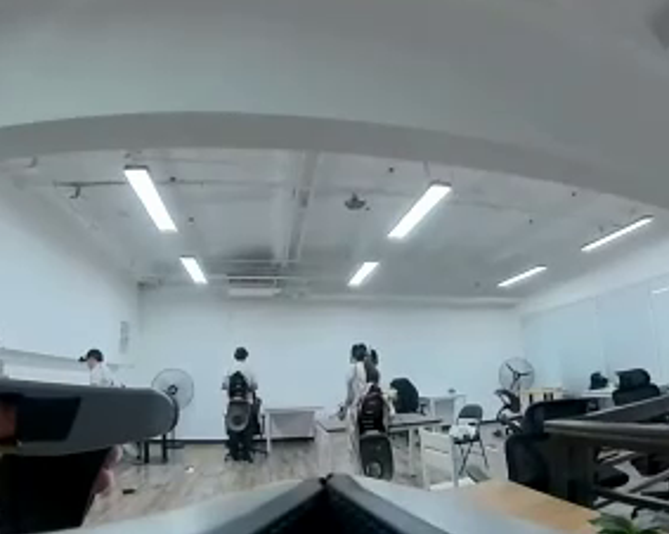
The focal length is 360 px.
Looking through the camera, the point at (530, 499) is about 3.4 ft away.
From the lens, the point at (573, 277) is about 18.5 ft away.
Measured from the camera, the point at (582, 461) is 3.4 ft away.
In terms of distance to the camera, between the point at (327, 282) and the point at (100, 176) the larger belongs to the point at (327, 282).
